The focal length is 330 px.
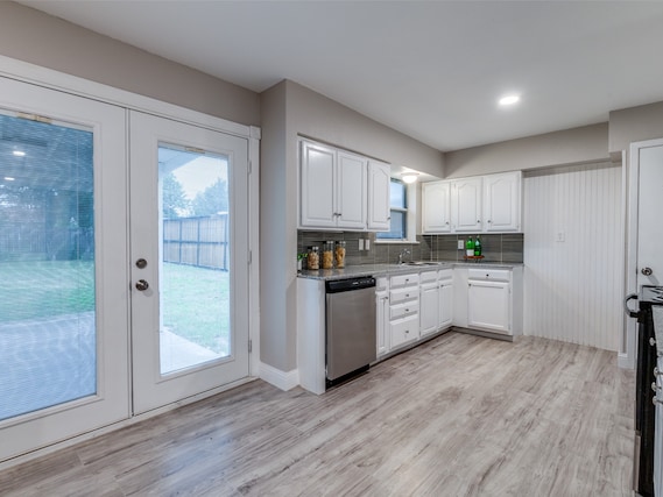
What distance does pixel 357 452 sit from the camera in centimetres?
195

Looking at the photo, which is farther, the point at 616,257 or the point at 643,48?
the point at 616,257

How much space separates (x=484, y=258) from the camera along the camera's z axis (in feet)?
15.7

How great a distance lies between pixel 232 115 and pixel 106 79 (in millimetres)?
903

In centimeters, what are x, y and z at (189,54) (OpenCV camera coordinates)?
(-101, -139, 235)

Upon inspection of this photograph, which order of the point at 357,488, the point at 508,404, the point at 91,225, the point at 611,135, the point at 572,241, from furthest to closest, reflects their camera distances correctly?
1. the point at 572,241
2. the point at 611,135
3. the point at 508,404
4. the point at 91,225
5. the point at 357,488

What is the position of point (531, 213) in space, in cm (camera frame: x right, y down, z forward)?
(263, -46, 440)

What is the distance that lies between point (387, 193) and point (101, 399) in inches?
126

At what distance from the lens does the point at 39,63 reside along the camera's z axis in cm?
187

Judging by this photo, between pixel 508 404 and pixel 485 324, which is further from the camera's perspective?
pixel 485 324

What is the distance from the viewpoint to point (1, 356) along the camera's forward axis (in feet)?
5.87

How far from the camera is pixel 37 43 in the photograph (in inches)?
73.7

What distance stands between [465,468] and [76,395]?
233 cm

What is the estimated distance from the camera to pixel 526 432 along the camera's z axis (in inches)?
84.9

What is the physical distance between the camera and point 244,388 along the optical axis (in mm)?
2770

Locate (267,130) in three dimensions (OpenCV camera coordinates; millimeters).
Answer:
(-558, -1022, 2874)

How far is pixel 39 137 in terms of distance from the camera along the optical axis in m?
1.90

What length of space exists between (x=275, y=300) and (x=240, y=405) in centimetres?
83

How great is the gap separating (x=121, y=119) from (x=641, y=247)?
14.5 feet

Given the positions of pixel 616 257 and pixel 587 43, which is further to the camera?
pixel 616 257

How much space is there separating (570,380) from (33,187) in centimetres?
427

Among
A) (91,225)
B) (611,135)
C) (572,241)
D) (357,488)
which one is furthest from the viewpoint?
(572,241)

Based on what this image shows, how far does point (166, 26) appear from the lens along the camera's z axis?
2.04m
